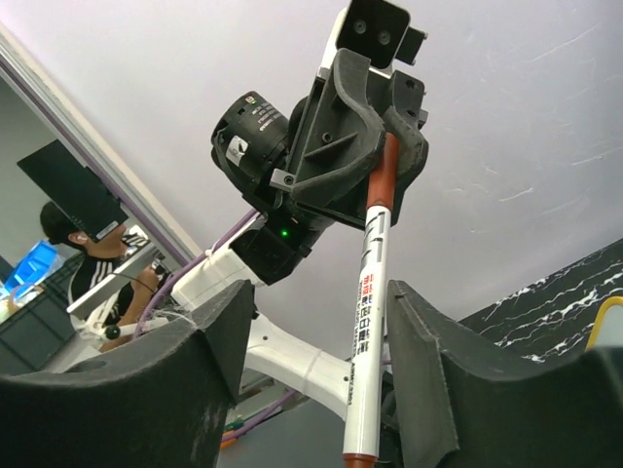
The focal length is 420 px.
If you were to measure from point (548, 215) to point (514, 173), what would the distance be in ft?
0.345

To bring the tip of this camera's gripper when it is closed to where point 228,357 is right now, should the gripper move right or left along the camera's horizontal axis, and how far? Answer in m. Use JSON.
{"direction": "left", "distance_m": 0.023}

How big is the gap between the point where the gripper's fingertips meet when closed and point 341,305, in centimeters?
69.9

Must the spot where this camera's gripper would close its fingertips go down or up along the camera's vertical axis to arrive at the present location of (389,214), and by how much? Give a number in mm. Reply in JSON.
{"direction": "up", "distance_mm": 27}

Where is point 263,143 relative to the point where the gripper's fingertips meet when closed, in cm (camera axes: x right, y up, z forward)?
(-3.8, 8.7, 17.4)

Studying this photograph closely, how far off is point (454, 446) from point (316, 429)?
78.3cm

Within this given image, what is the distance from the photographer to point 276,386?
97.7cm

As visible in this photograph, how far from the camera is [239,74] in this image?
679 millimetres

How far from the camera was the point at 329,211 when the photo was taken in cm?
24.5

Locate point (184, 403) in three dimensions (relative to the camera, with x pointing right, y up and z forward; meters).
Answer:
(-0.023, -0.031, 0.078)

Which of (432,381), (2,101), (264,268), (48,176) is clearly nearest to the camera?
(432,381)

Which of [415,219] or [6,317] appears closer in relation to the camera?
[415,219]

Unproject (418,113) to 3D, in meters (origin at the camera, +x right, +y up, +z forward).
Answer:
(0.063, 0.071, 0.247)

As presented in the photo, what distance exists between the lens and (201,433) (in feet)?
0.283

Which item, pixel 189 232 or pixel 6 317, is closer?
pixel 189 232

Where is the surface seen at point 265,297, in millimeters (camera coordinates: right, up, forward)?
(-90, -127, 847)

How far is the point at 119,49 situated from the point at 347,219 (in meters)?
0.612

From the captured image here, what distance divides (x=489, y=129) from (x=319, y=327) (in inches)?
19.32

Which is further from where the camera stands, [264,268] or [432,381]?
[264,268]

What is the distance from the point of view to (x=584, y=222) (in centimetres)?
71.5

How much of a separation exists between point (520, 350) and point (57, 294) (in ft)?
8.357

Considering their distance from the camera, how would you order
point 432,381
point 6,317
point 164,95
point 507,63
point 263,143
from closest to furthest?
1. point 432,381
2. point 263,143
3. point 507,63
4. point 164,95
5. point 6,317

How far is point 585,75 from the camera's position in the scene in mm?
623

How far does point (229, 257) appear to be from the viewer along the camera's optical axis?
1.419 ft

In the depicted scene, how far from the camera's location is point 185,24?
658mm

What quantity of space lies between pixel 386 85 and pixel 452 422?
0.820ft

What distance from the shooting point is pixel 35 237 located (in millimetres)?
3147
